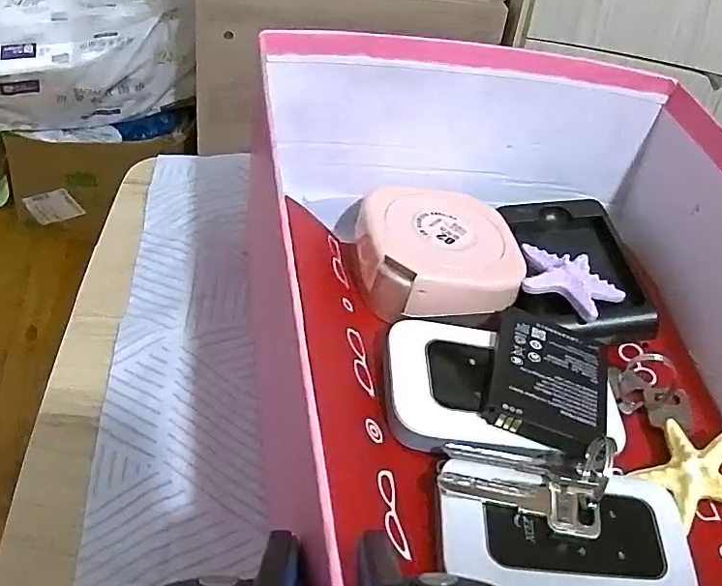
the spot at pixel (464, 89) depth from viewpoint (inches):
13
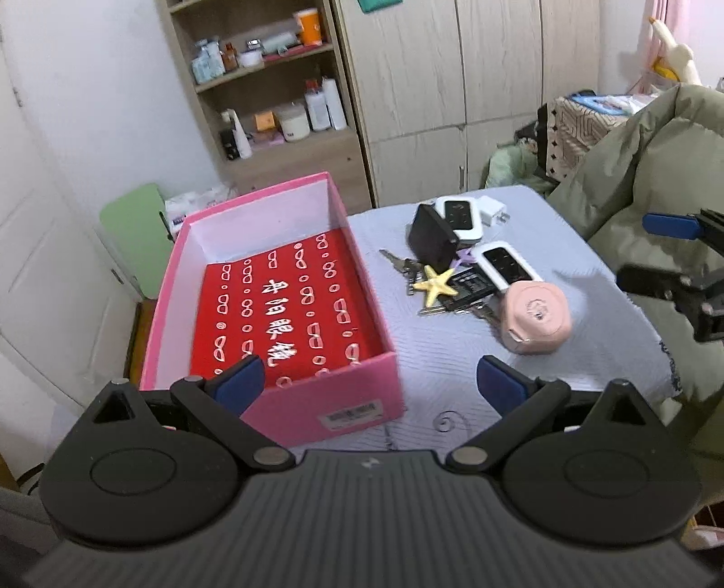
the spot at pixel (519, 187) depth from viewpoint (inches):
21
